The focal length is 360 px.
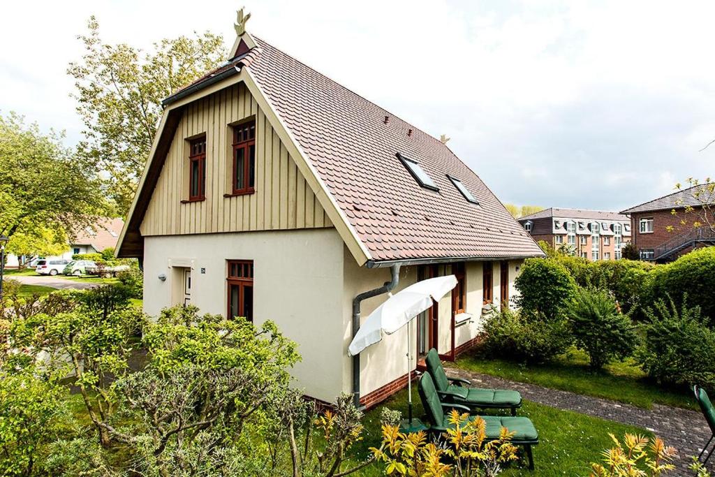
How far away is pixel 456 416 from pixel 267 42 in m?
11.1

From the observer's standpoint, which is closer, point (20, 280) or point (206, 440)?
point (206, 440)

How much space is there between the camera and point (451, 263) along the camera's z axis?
982cm

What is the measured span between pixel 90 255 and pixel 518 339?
5484 centimetres

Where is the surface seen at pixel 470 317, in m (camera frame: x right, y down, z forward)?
(3.33, 2.33, 10.50)

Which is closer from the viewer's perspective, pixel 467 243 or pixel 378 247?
pixel 378 247

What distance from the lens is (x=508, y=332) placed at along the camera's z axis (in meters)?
10.0

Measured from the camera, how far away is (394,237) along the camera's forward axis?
6555 millimetres

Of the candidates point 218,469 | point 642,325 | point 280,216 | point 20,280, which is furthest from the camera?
point 20,280

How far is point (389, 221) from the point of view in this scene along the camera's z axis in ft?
22.6

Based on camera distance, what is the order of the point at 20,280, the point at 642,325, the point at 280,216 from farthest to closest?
the point at 20,280
the point at 642,325
the point at 280,216

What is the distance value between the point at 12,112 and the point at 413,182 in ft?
98.9

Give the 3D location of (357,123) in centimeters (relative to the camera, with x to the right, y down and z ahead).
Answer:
(-1, -335, 1039)

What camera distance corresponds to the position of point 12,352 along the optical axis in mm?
4863

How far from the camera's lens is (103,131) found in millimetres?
20219

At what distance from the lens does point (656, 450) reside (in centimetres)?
274

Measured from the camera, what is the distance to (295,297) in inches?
268

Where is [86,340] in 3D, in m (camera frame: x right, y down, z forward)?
(-3.25, 1.22, 4.25)

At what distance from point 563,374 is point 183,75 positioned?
23.2 m

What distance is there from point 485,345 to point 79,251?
6397 cm

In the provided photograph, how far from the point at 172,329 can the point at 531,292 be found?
37.1ft

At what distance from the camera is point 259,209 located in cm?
742

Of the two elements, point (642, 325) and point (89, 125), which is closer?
point (642, 325)
